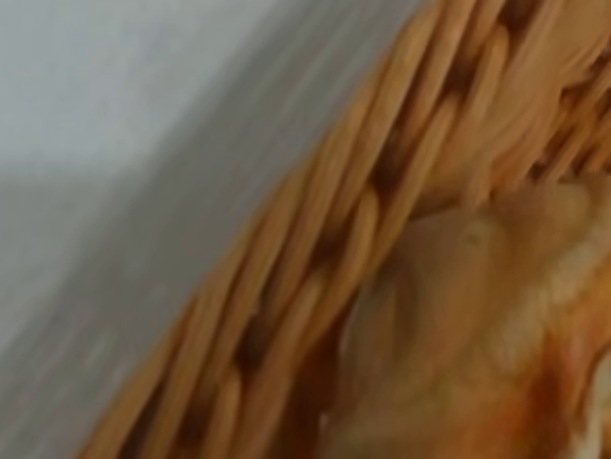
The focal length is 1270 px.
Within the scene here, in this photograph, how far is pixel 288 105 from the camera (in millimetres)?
257

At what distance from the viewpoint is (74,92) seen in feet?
0.801

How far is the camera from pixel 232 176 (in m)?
0.253

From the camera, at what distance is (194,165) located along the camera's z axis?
0.250 meters
